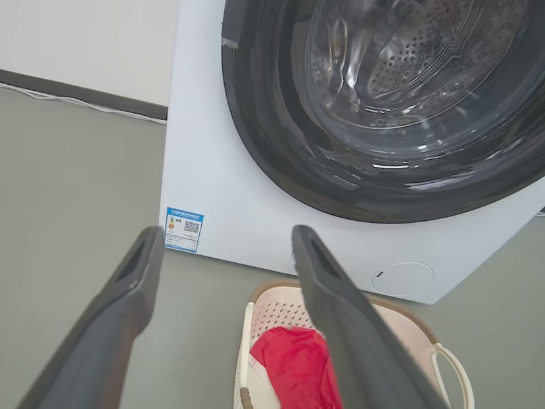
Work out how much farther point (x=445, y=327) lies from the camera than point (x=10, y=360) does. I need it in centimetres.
~32.3 centimeters
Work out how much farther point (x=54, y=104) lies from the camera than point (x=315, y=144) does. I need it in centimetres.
~55.4 centimeters
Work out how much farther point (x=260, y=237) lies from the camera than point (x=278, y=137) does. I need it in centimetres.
~16.3 centimeters
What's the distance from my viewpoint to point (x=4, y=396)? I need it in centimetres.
~40.1 centimeters
